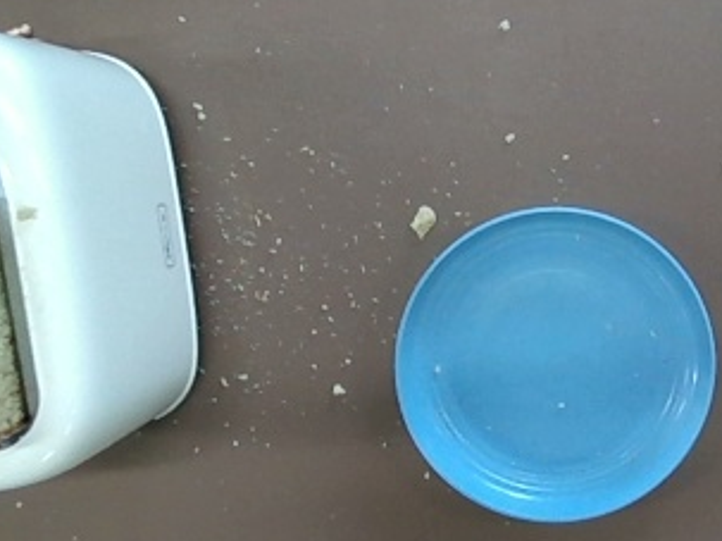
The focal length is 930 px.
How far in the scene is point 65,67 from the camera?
0.495 m

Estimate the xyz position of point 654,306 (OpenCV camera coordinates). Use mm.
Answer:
(183, 22, 557)

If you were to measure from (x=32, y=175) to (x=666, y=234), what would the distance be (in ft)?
1.174

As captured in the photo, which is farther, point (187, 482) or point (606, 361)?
point (187, 482)

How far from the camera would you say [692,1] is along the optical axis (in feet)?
1.787

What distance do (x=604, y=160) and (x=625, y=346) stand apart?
11.8 cm

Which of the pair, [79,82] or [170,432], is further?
[170,432]

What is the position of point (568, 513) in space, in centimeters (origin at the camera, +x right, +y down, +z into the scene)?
(13.0, 15.3, 56.6)

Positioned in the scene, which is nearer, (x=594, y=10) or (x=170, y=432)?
(x=594, y=10)

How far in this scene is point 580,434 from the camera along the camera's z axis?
1.895 feet

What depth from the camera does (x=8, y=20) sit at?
0.616 m

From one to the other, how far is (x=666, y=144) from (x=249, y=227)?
0.880 feet

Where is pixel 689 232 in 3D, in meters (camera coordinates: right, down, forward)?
(0.207, -0.024, 0.559)

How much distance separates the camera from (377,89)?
1.911 ft

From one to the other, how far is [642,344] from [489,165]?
0.148 metres

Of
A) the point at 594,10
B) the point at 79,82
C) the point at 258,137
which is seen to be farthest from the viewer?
the point at 258,137

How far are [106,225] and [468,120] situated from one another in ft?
0.727

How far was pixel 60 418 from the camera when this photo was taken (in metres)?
0.465

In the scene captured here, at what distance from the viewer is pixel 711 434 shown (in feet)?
1.871

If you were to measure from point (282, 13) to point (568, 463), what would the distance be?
336mm

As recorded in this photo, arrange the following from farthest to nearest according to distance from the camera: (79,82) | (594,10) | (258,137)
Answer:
(258,137)
(594,10)
(79,82)

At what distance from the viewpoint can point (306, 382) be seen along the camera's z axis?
0.610 m

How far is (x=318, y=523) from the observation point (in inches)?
24.36
